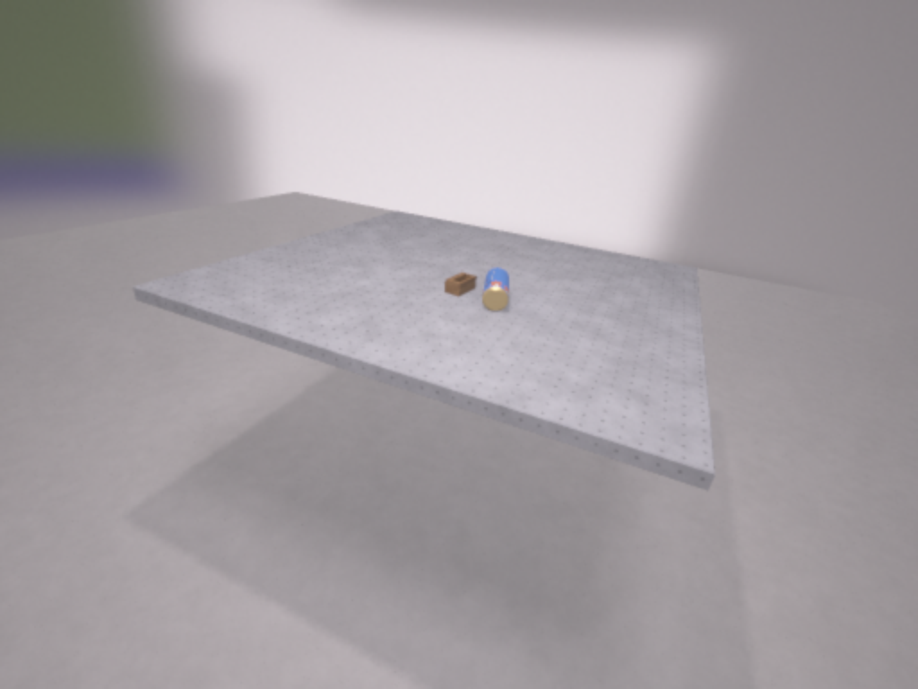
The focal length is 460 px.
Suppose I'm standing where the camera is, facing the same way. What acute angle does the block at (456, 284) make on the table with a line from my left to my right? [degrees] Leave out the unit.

58

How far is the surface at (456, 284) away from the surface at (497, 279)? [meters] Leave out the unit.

0.090

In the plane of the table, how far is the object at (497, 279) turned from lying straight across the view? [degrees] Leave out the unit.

84

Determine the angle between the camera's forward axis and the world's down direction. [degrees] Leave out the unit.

63

